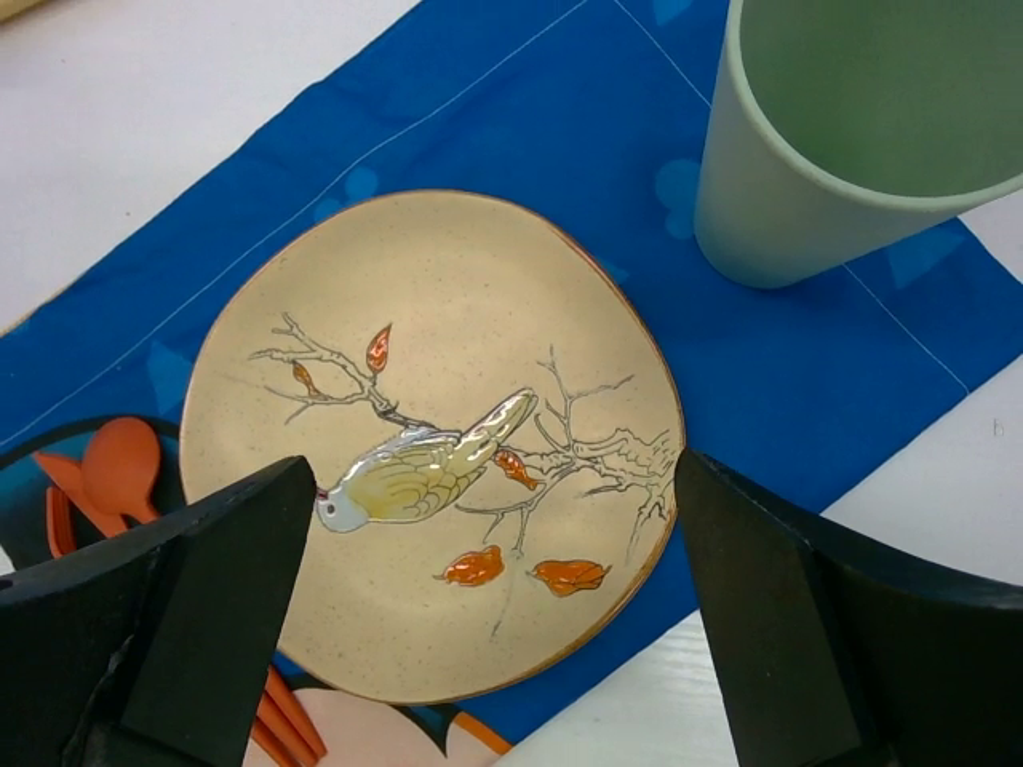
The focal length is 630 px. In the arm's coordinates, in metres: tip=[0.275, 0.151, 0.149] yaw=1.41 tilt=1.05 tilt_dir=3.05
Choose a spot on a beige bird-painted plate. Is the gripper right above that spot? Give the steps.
Beige bird-painted plate: pixel (432, 320)
Where the gripper would land: (533, 480)
Gap right in the image: about -0.041 m
Gap up in the image: about 0.068 m
Image right, in the arm's axes = (cos(yaw), sin(yaw)) = (cos(1.41), sin(1.41)) = (0.160, 0.987)
Image up, in the arm's axes = (-sin(yaw), cos(yaw)) = (-0.987, 0.160)
Move = gap right * image right + gap up * image up = -0.041 * (0.160, 0.987) + 0.068 * (-0.987, 0.160) = (-0.074, -0.030) m
New position = tip + move = (0.275, 0.151) + (-0.074, -0.030) = (0.201, 0.121) m
Length of the move = sqrt((-0.074)^2 + (-0.030)^2) = 0.080 m
Lined up (within 0.02 m)? 0.080 >= 0.02, so no
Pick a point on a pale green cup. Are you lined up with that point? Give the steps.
Pale green cup: pixel (847, 144)
Where the gripper would land: (533, 480)
Gap right in the image: about 0.123 m
Gap up in the image: about 0.123 m
Image right, in the arm's axes = (cos(yaw), sin(yaw)) = (cos(1.41), sin(1.41)) = (0.160, 0.987)
Image up, in the arm's axes = (-sin(yaw), cos(yaw)) = (-0.987, 0.160)
Move = gap right * image right + gap up * image up = 0.123 * (0.160, 0.987) + 0.123 * (-0.987, 0.160) = (-0.102, 0.141) m
New position = tip + move = (0.275, 0.151) + (-0.102, 0.141) = (0.173, 0.292) m
Length of the move = sqrt((-0.102)^2 + 0.141^2) = 0.174 m
Lined up (within 0.02 m)? 0.174 >= 0.02, so no
